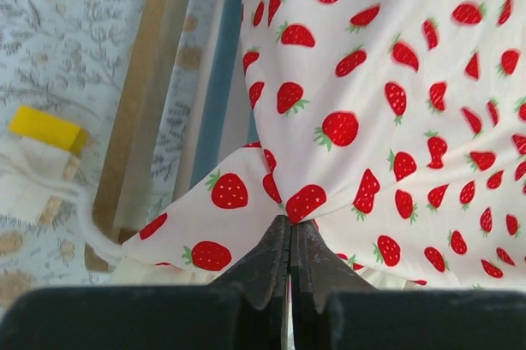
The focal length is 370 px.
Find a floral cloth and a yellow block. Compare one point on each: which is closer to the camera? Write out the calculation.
Floral cloth: pixel (512, 210), depth ≈ 26.8 cm
Yellow block: pixel (33, 123), depth ≈ 30.7 cm
Comparison: 26.8 < 30.7
Answer: floral cloth
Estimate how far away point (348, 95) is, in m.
0.155
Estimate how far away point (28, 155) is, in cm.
29.9
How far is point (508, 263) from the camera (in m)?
0.254
